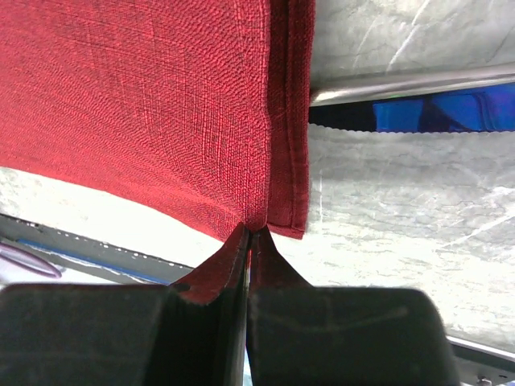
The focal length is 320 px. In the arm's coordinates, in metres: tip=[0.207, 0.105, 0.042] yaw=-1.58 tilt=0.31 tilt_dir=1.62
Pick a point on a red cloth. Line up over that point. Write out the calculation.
Red cloth: pixel (166, 104)
Spot straight below the gripper: (268, 191)
Offset right in the picture ≈ -0.046 m
Offset up in the picture ≈ 0.044 m
Picture right, in the arm's axes = (cos(yaw), sin(yaw)) = (cos(-1.58), sin(-1.58)) = (-0.009, -1.000)
Picture up, in the arm's axes = (-sin(yaw), cos(yaw)) = (1.000, -0.009)
Move = offset right × picture right + offset up × picture up = -0.046 × (-0.009, -1.000) + 0.044 × (1.000, -0.009) = (0.044, 0.046) m
New position = tip + move = (0.207, 0.105) + (0.044, 0.046) = (0.251, 0.151) m
Distance to move = √(0.044² + 0.046²) = 0.064 m
Lined up before moving (within 0.02 m)? 0.064 ≥ 0.02, so no
